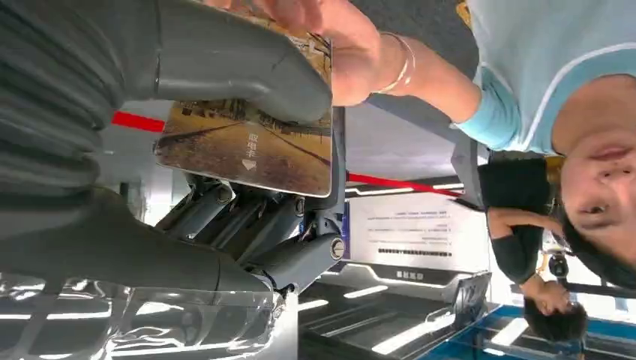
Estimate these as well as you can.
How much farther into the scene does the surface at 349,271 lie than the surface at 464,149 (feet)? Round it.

15 feet

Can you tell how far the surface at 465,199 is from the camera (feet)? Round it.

9 feet

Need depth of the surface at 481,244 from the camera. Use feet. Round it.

19 feet

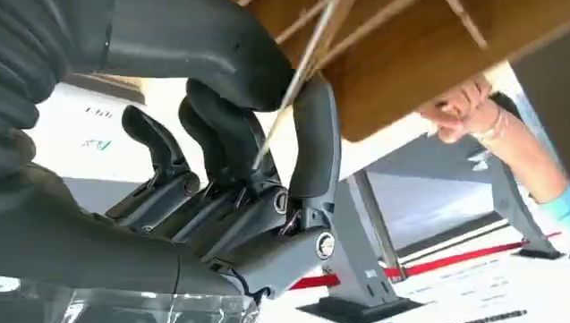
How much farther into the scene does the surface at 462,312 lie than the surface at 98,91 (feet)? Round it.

20 feet

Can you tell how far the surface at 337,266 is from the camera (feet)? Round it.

5 feet

